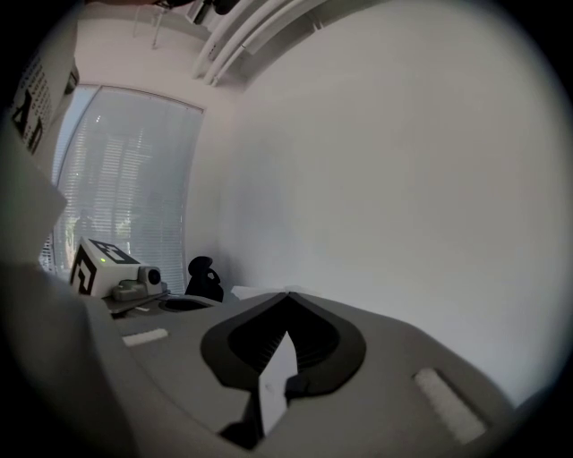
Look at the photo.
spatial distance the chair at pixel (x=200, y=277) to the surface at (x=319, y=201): 79.6 centimetres.
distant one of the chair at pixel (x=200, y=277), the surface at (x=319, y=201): The chair at pixel (x=200, y=277).
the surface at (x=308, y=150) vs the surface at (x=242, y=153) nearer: The surface at (x=308, y=150).
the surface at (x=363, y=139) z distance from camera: 35.7 centimetres.
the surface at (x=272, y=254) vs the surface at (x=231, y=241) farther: The surface at (x=231, y=241).
